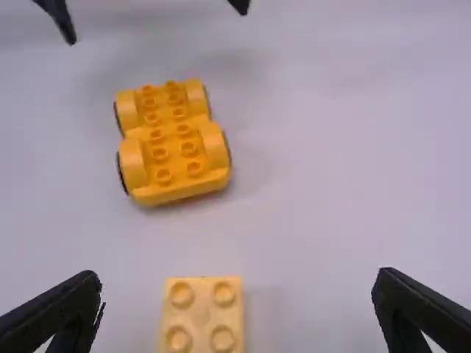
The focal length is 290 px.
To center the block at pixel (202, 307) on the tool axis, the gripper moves 14 mm left and 20 mm down.
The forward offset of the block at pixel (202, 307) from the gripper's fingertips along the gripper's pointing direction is 9 mm.
